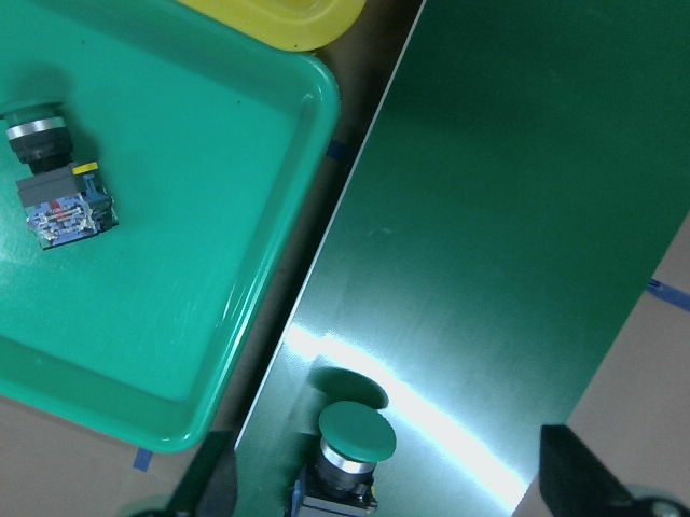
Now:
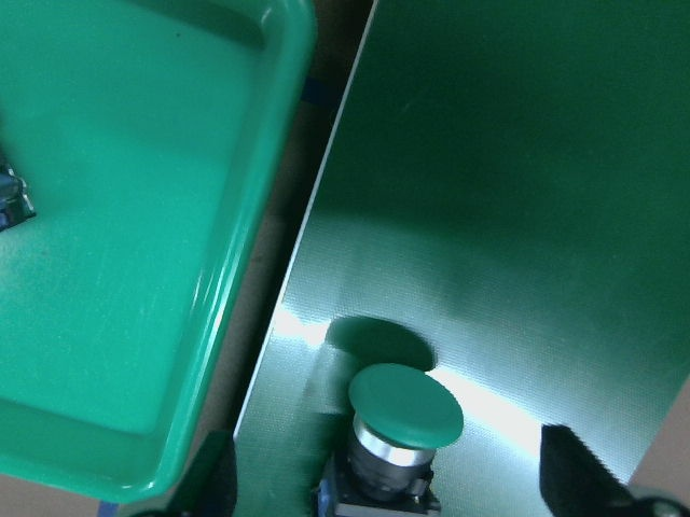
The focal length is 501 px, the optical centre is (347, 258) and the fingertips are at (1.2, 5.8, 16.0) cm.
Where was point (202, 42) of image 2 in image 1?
[255, 109]
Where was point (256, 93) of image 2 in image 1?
[291, 151]
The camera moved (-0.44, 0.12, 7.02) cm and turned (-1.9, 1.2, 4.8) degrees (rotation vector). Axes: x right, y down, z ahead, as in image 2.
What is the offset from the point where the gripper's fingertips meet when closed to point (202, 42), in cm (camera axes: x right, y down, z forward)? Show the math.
Match in image 1: (255, 109)
Lens distortion: small
Without the rotation = (255, 109) rotated by (1.9, -1.2, -4.8) degrees = (230, 99)
Parallax in y = 99 - 42 = 57 px
Pixels from centre = 99 - 258 = -159 px
Depth = (focal length × move down - pixels from centre × move ahead) / parallax = (501 × 0.12 - (-159) × 7.02) / 57 = (60.12 - (-1116.18)) / 57 = 1176.3 / 57 = 20.6 cm
Right of the camera = (x - centre x) × depth / focal length = (202 - 347) × 20.6 / 501 = -6.0 cm
Down from the camera = (y - centre y) × depth / focal length = (42 - 258) × 20.6 / 501 = -8.9 cm
From the fingertips = (right, down, depth) - fingertips = (-6.0, -8.9, 20.6) - (1.2, 5.8, 16.0) = (-7.2, -14.7, 4.6) cm
Between the fingers? no
